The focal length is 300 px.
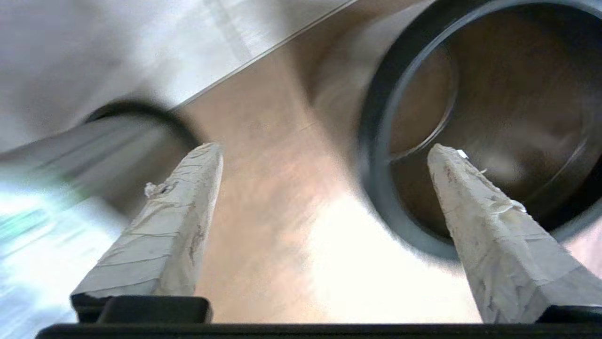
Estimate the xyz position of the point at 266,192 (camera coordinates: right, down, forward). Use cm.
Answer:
(-6.5, 3.8, 54.7)

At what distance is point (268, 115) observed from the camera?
505 millimetres

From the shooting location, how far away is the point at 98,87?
1.542 ft

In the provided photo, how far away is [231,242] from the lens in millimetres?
573

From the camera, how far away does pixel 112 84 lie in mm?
470

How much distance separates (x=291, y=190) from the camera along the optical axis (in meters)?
0.55

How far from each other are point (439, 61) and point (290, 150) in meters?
0.29

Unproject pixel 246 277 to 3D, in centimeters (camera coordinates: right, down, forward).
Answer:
(-11.0, 20.9, 59.5)

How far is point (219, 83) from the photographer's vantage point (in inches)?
19.10

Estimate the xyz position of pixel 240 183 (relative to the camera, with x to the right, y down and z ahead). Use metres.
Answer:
(-0.112, 0.022, 0.540)

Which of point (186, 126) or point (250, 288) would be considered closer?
point (186, 126)

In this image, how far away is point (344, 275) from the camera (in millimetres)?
602

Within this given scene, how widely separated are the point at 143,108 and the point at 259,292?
40.4 centimetres

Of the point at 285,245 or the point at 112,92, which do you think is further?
the point at 285,245

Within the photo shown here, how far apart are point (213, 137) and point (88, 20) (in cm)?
24.6

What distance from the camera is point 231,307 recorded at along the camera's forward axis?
2.016 feet

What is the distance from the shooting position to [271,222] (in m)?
0.56

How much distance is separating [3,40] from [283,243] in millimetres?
542

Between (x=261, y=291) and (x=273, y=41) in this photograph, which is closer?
(x=273, y=41)

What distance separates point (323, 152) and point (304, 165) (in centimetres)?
4.1

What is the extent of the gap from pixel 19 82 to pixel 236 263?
460 millimetres
